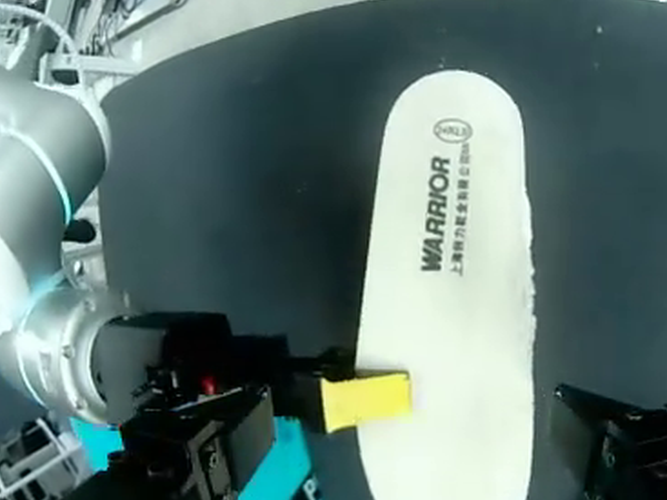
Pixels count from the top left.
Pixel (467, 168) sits 0.159 m from the camera.
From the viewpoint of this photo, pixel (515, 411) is 0.144 m away.
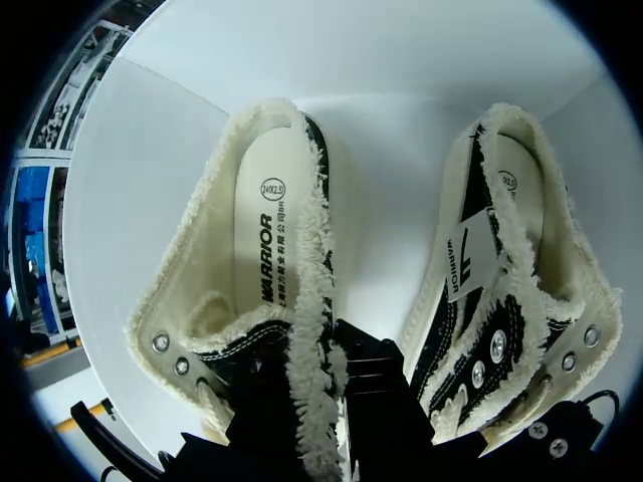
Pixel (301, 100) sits 0.143 m from the camera.
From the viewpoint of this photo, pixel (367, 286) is 0.141 m away.
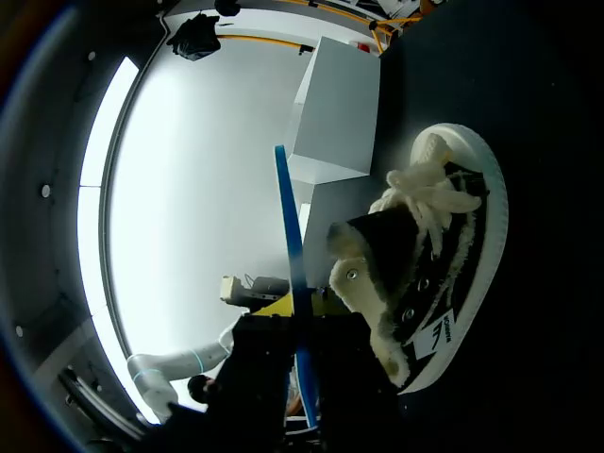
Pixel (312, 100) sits 0.289 m from the camera.
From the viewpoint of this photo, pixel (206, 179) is 1.353 m away.
